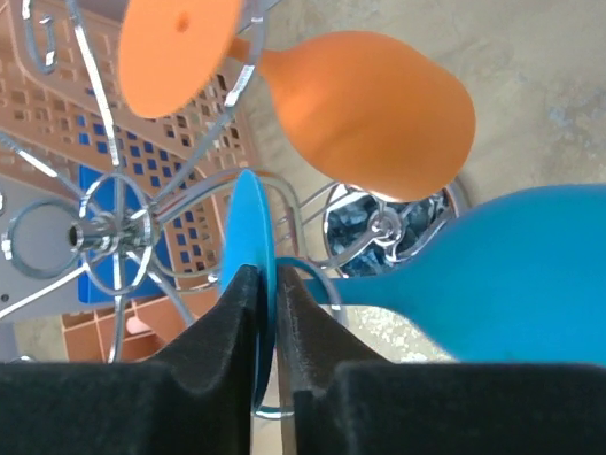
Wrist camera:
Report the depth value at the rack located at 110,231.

21.7 cm

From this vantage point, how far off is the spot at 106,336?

61.4 cm

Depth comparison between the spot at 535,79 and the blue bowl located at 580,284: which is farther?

the spot at 535,79

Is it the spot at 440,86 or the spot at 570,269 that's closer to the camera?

the spot at 570,269

